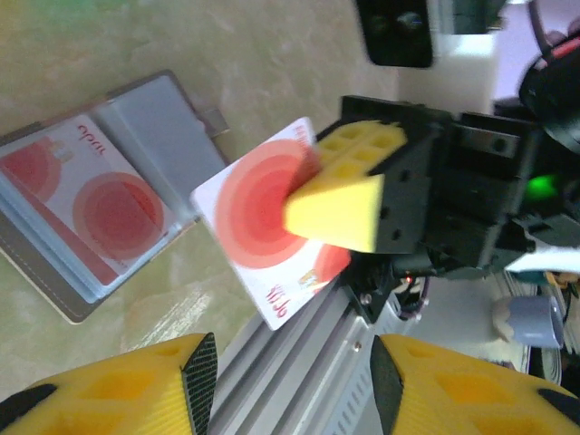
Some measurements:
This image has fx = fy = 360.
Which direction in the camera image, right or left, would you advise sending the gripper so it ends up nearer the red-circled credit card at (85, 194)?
left
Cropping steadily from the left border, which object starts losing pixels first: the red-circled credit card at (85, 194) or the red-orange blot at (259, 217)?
the red-circled credit card
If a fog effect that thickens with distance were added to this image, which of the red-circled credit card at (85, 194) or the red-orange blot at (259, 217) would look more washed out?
the red-circled credit card
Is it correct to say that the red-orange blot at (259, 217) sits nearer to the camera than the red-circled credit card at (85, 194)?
yes
